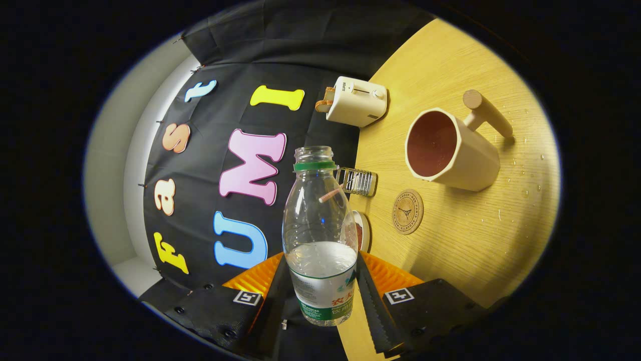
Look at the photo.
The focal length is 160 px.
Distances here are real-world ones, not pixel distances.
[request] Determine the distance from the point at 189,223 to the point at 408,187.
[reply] 96.5 centimetres
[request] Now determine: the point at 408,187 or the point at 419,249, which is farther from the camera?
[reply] the point at 408,187
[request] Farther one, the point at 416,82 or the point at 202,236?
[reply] the point at 202,236
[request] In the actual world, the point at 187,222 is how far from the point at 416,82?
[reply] 114.5 centimetres
